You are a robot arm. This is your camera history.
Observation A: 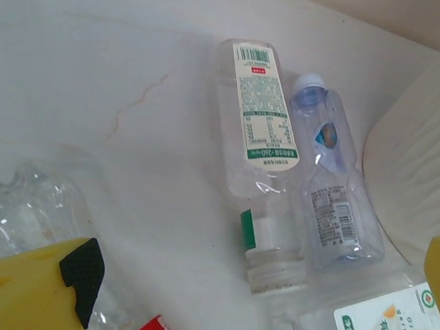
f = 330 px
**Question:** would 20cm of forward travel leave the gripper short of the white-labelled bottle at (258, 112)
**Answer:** no

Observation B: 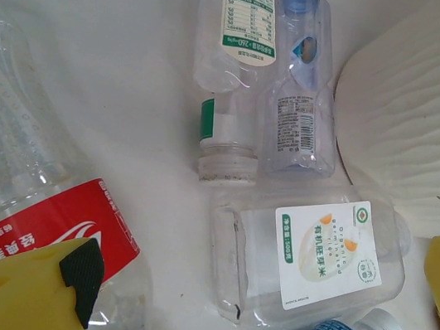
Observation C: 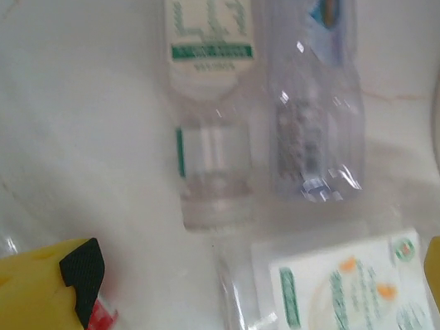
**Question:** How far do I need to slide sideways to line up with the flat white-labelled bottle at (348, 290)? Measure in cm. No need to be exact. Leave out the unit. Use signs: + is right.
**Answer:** +4

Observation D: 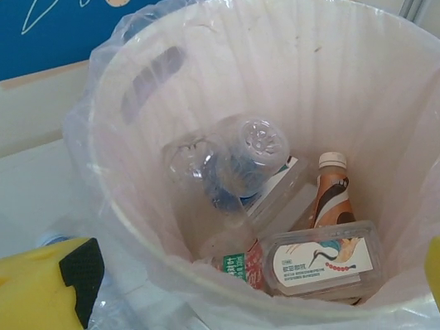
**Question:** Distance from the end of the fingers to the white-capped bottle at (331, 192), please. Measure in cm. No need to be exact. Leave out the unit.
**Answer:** 28

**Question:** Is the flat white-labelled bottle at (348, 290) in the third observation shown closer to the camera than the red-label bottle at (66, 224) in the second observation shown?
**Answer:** no

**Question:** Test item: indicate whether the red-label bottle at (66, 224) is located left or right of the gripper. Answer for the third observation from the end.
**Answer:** left

